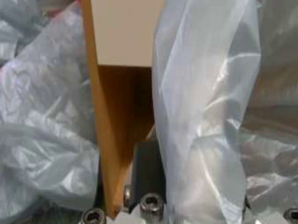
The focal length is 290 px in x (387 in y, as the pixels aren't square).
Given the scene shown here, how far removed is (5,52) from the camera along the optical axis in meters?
0.674

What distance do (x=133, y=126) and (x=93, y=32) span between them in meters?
0.291

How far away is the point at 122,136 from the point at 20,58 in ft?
0.760

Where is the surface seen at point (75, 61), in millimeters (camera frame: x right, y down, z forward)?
(-137, -70, 546)

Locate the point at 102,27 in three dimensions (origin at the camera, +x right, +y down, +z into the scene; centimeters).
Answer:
(-5.7, -7.8, 36.2)

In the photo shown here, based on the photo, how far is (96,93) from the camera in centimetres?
40.7

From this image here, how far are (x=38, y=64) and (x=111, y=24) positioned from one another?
9.45 inches

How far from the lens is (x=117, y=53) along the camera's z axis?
37.4 centimetres

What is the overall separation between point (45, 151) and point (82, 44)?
0.601ft

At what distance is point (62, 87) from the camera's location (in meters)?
0.517

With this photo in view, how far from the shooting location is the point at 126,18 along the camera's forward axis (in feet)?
1.156

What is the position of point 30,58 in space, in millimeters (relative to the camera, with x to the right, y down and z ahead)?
(-225, -76, 557)

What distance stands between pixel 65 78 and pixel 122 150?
14.3cm

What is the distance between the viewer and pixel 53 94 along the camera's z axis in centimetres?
51.1

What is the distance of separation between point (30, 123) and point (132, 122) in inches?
9.15

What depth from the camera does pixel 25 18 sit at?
731 millimetres

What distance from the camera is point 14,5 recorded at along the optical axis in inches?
28.37

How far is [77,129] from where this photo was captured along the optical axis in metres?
0.495
